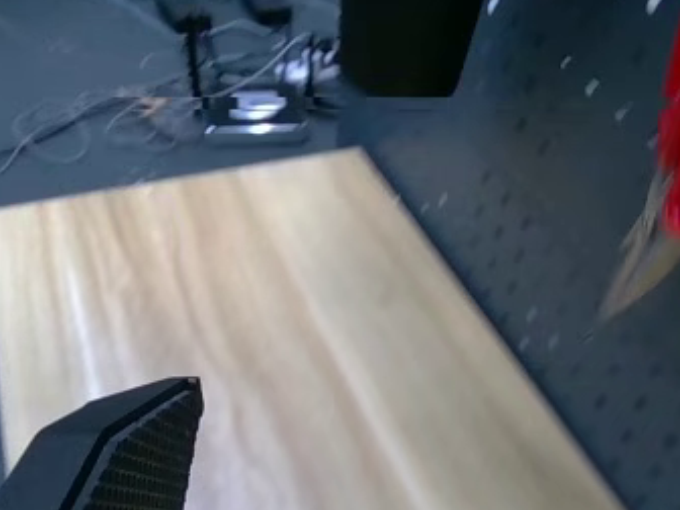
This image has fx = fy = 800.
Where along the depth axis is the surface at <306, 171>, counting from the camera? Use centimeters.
65.6
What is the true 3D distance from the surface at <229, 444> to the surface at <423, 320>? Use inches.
5.9
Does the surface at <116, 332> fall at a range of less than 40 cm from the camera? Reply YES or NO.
NO
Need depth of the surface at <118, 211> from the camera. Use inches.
24.0
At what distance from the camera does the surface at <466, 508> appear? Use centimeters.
39.8
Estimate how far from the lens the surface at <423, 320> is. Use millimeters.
509
